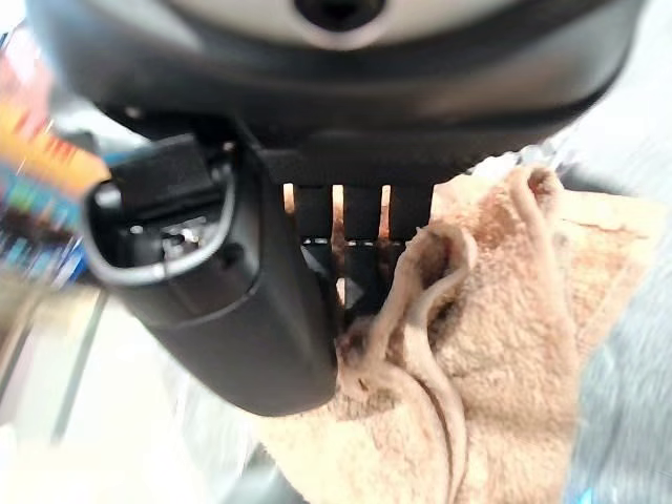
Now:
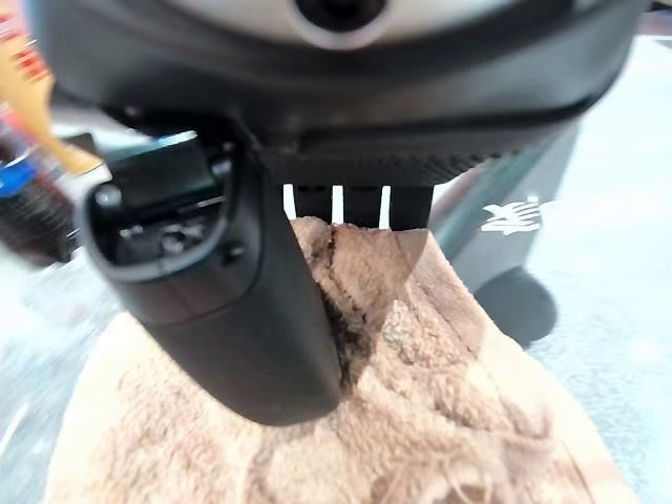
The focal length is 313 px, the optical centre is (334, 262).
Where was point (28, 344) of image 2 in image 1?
hidden
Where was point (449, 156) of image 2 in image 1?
on the gripper
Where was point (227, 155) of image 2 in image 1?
on the gripper
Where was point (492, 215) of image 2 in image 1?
hidden
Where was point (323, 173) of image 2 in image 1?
on the gripper
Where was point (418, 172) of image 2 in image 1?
on the gripper
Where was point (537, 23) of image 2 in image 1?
on the gripper
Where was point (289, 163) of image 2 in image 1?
on the gripper
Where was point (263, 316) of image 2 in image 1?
on the gripper
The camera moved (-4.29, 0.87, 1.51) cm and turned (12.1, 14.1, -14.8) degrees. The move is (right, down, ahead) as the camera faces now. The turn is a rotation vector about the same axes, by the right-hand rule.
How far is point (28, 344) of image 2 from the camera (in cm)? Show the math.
Same point in image 1: hidden, so can't triangulate
Depth by eye ≈ 27.3 cm
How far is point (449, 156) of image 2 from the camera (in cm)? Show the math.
Same point in image 1: it moves with the camera, so can't triangulate
Depth by eye ≈ 6.4 cm
